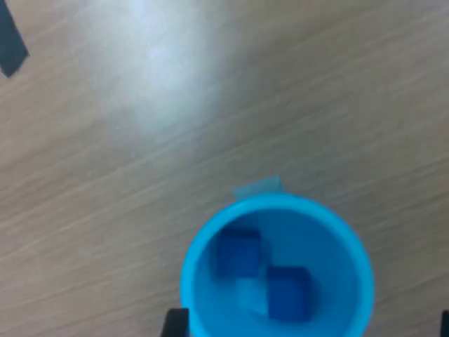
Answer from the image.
Q: Would you be wrong to say the blue bin at (303,234) is in neither the centre nor the left of the picture?
A: no
Q: In a selfie-style mirrored version of this photo, is the blue bin at (303,234) on the right side?
A: no
